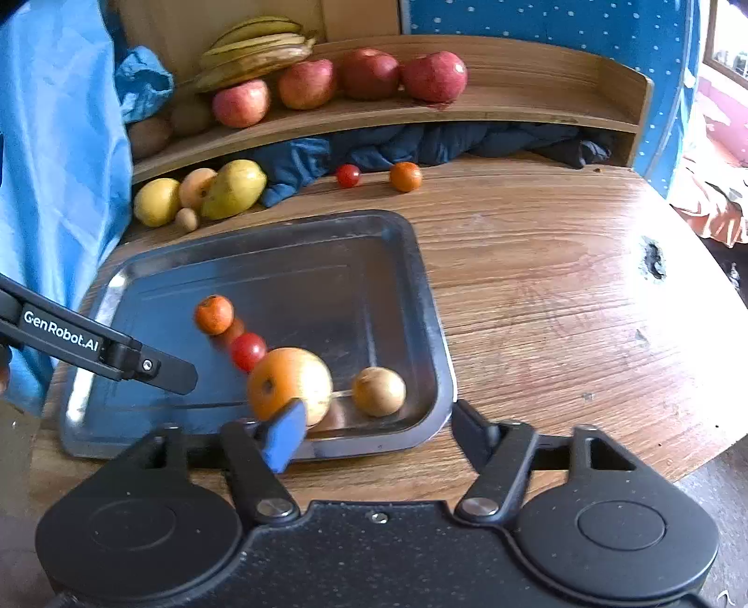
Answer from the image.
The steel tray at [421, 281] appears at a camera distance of 23.6 cm.
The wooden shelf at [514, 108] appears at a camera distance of 30.5 cm.
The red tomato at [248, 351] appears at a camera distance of 20.8 cm.
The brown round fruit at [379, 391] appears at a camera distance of 18.2 cm.
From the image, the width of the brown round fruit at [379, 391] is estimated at 3.1 cm.
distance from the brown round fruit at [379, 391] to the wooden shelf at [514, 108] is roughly 33.0 cm
